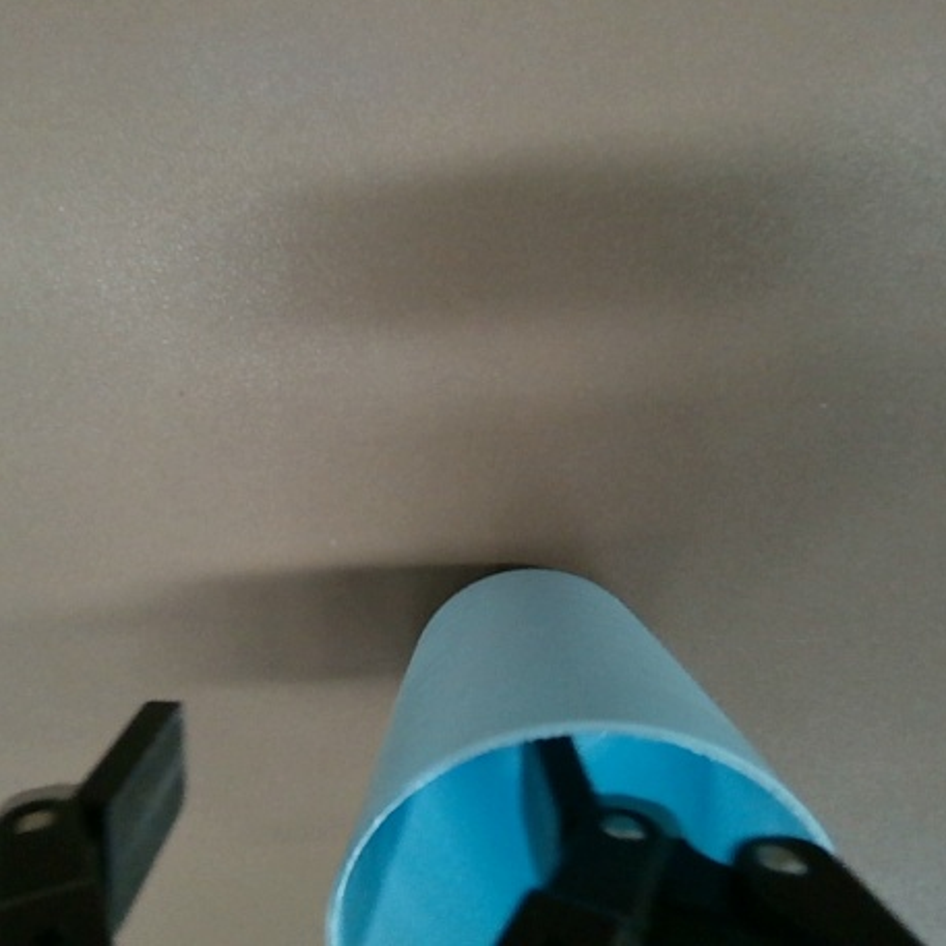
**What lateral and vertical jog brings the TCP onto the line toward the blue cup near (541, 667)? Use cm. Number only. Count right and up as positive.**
3.2, 3.3

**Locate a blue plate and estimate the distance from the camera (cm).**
No blue plate visible.

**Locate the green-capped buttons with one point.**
No green-capped buttons in view.

